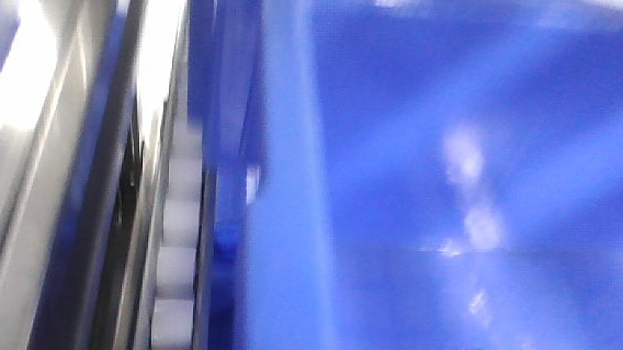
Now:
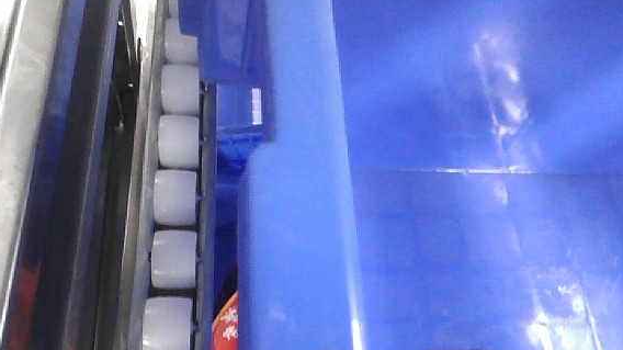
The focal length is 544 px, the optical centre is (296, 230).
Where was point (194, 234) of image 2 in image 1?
[191, 297]
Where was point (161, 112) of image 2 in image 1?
[166, 193]
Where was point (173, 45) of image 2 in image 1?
[180, 143]
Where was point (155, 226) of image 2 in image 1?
[156, 290]
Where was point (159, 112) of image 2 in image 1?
[165, 193]
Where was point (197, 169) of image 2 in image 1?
[197, 241]
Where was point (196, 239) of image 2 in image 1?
[193, 302]
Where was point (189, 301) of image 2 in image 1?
out of view
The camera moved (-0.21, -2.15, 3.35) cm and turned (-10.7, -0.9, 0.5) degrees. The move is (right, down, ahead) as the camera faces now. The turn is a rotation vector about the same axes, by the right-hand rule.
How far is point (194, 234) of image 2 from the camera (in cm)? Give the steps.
In image 1: (191, 297)
Lens distortion: small
Without the rotation = (191, 297) rotated by (10.7, 0.9, -0.5) degrees = (201, 196)
Parallax in y = 196 - 234 = -38 px
Pixels from centre = 196 - 230 = -34 px
Depth = (focal length * move down - pixels from centre * move ahead) / parallax = (544 * (-2.15) - (-34) * 3.35) / (-38) = (-1169.6 - (-113.9)) / (-38) = -1055.7 / (-38) = 27.8 cm
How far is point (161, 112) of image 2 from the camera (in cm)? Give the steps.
In image 1: (166, 193)
Lens distortion: small
Without the rotation = (166, 193) rotated by (10.7, 0.9, -0.5) degrees = (170, 90)
Parallax in y = 90 - 112 = -22 px
Pixels from centre = 90 - 230 = -140 px
Depth = (focal length * move down - pixels from centre * move ahead) / parallax = (544 * (-2.15) - (-140) * 3.35) / (-22) = (-1169.6 - (-469)) / (-22) = -700.6 / (-22) = 31.8 cm
